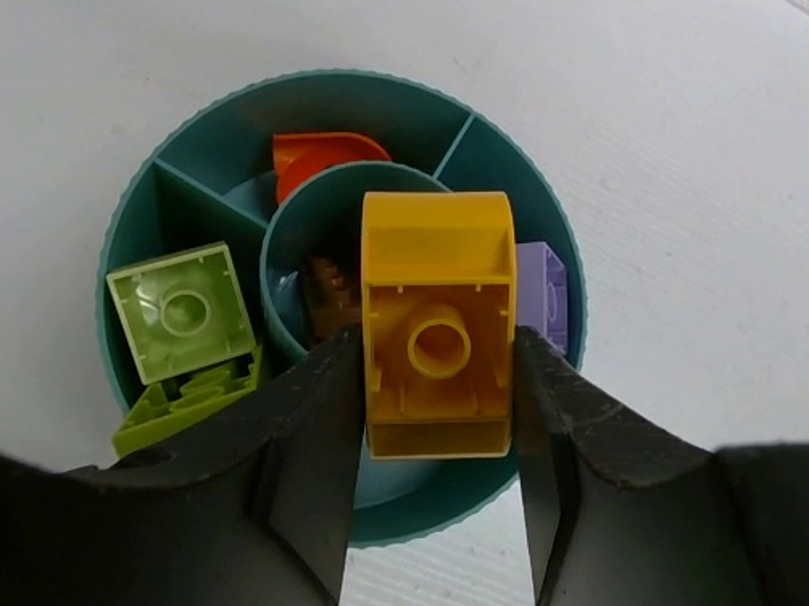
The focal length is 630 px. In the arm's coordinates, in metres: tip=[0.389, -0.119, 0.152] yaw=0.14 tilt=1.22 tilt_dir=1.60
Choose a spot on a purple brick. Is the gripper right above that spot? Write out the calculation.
Purple brick: pixel (540, 269)
Where the gripper would land: (435, 338)
Error right in the picture ≈ 0.040 m
Error up in the picture ≈ 0.029 m
Picture right, in the arm's axes = (cos(yaw), sin(yaw)) = (cos(0.14), sin(0.14)) = (0.990, 0.140)
Picture up, in the arm's axes = (-sin(yaw), cos(yaw)) = (-0.140, 0.990)
Move = error right × picture right + error up × picture up = 0.040 × (0.990, 0.140) + 0.029 × (-0.140, 0.990) = (0.036, 0.034) m
Target = tip + move = (0.389, -0.119) + (0.036, 0.034) = (0.425, -0.085) m
Length of the move = √(0.036² + 0.034²) = 0.050 m
Lined up (within 0.02 m)? 0.050 ≥ 0.02, so no
